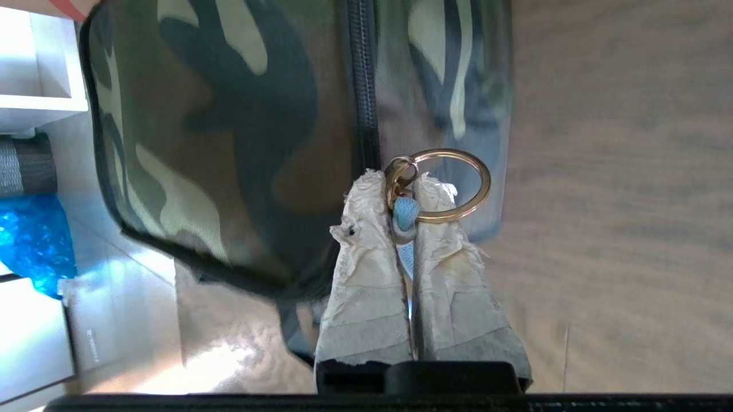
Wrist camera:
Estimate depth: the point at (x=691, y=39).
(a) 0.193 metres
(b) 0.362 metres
(a)

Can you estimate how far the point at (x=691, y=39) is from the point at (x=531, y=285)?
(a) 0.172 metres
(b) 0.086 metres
(a)

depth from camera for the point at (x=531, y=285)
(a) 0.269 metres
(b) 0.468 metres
(a)

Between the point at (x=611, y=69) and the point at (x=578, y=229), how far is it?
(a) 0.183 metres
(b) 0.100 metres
(b)

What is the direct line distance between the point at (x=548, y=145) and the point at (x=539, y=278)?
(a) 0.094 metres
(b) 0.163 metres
(a)

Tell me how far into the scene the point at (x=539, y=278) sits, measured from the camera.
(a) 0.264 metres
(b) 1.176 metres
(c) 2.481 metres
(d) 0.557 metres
(a)

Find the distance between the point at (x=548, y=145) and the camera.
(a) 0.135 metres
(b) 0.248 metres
(b)

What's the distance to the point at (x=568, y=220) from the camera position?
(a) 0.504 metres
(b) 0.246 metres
(b)

